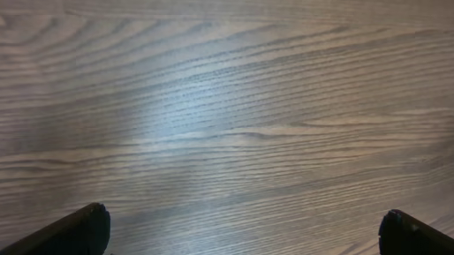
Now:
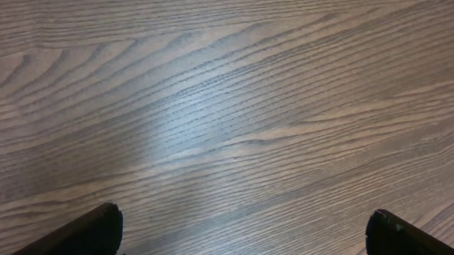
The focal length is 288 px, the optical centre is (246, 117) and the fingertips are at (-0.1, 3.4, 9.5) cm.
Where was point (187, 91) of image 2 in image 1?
[199, 77]
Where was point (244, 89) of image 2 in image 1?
[252, 84]
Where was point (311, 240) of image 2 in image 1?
[294, 237]
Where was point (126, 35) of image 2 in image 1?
[150, 15]
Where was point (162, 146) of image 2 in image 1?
[168, 125]
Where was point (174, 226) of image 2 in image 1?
[168, 202]
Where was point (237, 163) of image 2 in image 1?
[235, 152]
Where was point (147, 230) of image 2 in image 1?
[142, 202]
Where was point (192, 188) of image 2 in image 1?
[190, 169]
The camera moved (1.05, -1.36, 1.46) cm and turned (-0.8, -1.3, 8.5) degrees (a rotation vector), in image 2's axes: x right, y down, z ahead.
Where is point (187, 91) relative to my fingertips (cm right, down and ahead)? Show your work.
In image 1: (199, 77)
Lens distortion: small
Without the rotation = (199, 77) rotated by (0.8, 1.3, -8.5) degrees = (200, 80)
Parallax in x = 200 - 187 = 13 px
Pixels from centre = 200 - 246 = -46 px
Depth = (focal length · move right - pixels from centre · move ahead) / parallax = (288 · 1.05 - (-46) · 1.46) / 13 = (302.4 - (-67.16)) / 13 = 369.56 / 13 = 28.4 cm
Right of the camera = (x - centre x) · depth / focal length = (187 - 246) · 28.4 / 288 = -5.8 cm
Down from the camera = (y - centre y) · depth / focal length = (91 - 117) · 28.4 / 288 = -2.6 cm
From the fingertips = (right, down, depth) - fingertips = (-5.8, -2.6, 28.4) - (-0.1, 3.4, 9.5) = (-5.7, -6.0, 18.9) cm
Between the fingers? no
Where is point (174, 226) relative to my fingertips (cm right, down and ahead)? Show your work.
In image 1: (168, 202)
Lens distortion: small
Without the rotation = (168, 202) rotated by (0.8, 1.3, -8.5) degrees = (188, 207)
Parallax in y = 207 - 226 = -19 px
Pixels from centre = 207 - 117 = 90 px
Depth = (focal length · move down - pixels from centre · move ahead) / parallax = (288 · (-1.36) - 90 · 1.46) / (-19) = (-391.68 - 131.4) / (-19) = -523.08 / (-19) = 27.5 cm
Right of the camera = (x - centre x) · depth / focal length = (174 - 246) · 27.5 / 288 = -6.9 cm
Down from the camera = (y - centre y) · depth / focal length = (226 - 117) · 27.5 / 288 = 10.4 cm
From the fingertips = (right, down, depth) - fingertips = (-6.9, 10.4, 27.5) - (-0.1, 3.4, 9.5) = (-6.8, 7.0, 18.0) cm
Between the fingers? no
